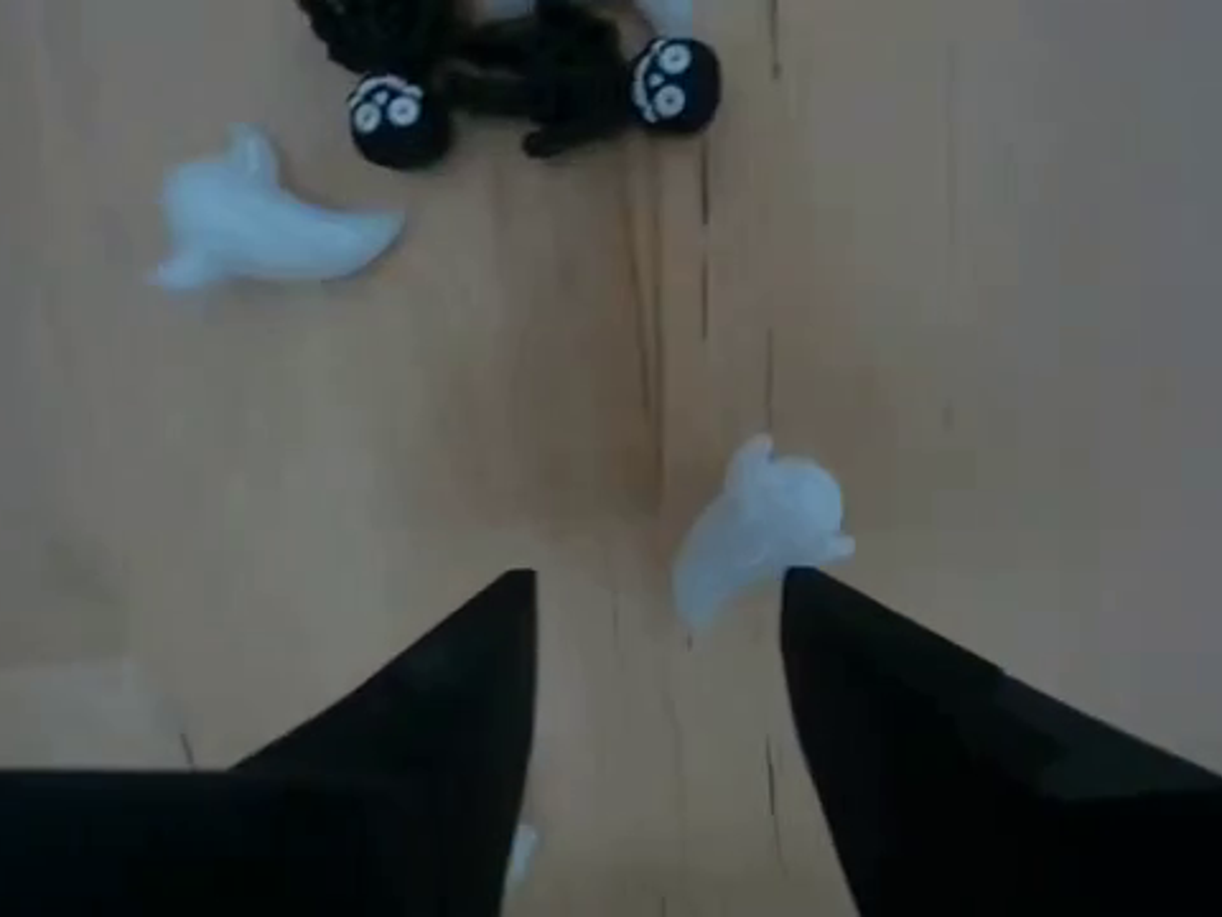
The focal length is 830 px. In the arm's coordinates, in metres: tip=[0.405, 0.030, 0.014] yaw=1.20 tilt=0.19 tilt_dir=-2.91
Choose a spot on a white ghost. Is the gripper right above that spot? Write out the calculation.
White ghost: at (754, 531)
Going straight down, the gripper lands at: (657, 561)
Offset right in the picture ≈ 0.014 m
Offset up in the picture ≈ 0.005 m
Picture right, in the arm's axes = (cos(yaw), sin(yaw)) = (cos(1.20), sin(1.20)) = (0.362, 0.932)
Picture up, in the arm's axes = (-sin(yaw), cos(yaw)) = (-0.932, 0.362)
Move = offset right × picture right + offset up × picture up = 0.014 × (0.362, 0.932) + 0.005 × (-0.932, 0.362) = (0.000, 0.015) m
New position = tip + move = (0.405, 0.030) + (0.000, 0.015) = (0.405, 0.045) m
Length of the move = √(0.000² + 0.015²) = 0.015 m
Lined up (within 0.02 m)? 0.015 < 0.02, so yes
